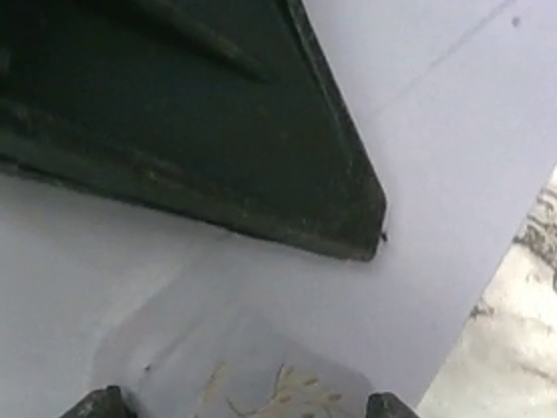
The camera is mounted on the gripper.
the spot at pixel (338, 61) or the spot at pixel (157, 25) farther away - the spot at pixel (338, 61)
the spot at pixel (77, 414)-the spot at pixel (346, 55) closer to camera - the spot at pixel (77, 414)
camera range to the spot at pixel (513, 191) - 6 inches
camera-to-spot at pixel (447, 412) distance - 6 inches
estimated depth of the spot at pixel (127, 412) - 6 inches
